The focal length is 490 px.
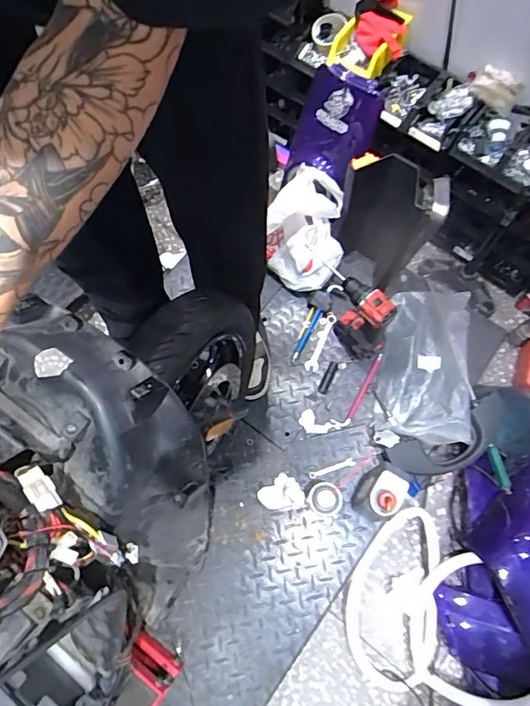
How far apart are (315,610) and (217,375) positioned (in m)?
0.592

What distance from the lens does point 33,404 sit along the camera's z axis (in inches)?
19.95

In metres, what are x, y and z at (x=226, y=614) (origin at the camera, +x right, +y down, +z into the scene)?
(-0.082, 0.556, 1.034)

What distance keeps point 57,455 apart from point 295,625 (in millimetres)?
792

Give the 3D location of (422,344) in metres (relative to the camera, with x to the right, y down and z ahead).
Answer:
(0.404, -0.021, 1.243)

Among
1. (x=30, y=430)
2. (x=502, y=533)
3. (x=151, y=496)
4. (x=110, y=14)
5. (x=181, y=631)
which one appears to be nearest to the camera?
(x=110, y=14)

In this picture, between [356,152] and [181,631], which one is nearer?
[181,631]

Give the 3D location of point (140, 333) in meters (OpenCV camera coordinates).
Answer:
(-0.186, -0.030, 0.722)

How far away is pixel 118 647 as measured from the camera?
576 mm

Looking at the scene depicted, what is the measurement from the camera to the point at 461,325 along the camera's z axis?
1207 millimetres

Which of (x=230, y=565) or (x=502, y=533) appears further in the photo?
(x=502, y=533)

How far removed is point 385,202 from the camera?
1026 millimetres

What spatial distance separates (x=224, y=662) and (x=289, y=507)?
1.099ft

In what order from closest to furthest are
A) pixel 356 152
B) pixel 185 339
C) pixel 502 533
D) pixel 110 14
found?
pixel 110 14, pixel 185 339, pixel 356 152, pixel 502 533

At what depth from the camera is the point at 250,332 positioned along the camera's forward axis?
0.962m

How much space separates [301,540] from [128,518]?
0.671 metres

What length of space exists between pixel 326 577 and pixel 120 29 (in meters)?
1.090

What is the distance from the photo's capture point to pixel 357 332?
1182 millimetres

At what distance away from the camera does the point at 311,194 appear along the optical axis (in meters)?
1.124

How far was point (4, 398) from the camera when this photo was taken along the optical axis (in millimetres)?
499

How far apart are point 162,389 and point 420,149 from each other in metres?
0.971

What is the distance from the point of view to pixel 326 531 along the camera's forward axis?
112.5cm

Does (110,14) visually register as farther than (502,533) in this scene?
No
